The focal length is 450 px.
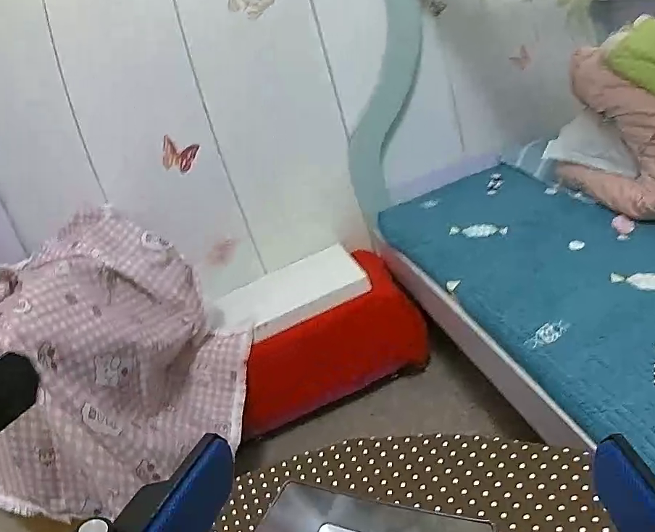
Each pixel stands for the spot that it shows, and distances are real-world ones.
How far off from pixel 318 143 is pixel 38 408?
110.0 centimetres

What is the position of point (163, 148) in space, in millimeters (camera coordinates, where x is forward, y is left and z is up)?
(1302, 520, 367)

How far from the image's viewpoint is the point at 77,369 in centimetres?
76.2

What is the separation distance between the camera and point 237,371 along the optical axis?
3.919 feet

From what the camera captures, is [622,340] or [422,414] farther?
[422,414]

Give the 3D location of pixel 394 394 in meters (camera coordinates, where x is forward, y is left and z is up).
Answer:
(1.361, -0.206, -0.405)

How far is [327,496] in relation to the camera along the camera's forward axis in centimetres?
26.5

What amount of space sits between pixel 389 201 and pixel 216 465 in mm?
1466

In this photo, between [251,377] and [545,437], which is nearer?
[545,437]

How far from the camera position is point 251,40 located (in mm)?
1238

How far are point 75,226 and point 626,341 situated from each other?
140.9cm

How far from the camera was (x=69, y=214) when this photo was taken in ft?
4.202

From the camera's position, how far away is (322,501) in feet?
0.895

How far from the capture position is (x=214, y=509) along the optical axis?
97mm

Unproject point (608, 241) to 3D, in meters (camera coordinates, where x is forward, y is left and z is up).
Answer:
(0.955, -0.692, 0.076)

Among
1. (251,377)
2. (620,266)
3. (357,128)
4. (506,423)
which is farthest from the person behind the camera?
(357,128)

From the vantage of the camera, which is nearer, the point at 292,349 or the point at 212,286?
the point at 292,349

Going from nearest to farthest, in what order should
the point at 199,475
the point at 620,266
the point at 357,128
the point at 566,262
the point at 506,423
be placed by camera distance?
the point at 199,475
the point at 620,266
the point at 566,262
the point at 506,423
the point at 357,128

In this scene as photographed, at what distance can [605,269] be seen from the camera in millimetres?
871

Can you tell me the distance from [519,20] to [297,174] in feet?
3.230

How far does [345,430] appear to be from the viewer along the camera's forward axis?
1.302m

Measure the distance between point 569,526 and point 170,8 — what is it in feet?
4.844

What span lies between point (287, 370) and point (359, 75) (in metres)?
0.937
